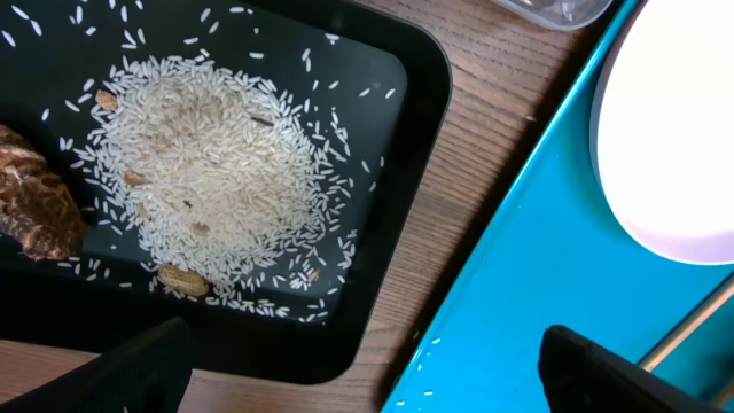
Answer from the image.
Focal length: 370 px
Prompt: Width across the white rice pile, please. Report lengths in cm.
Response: 10.0 cm.

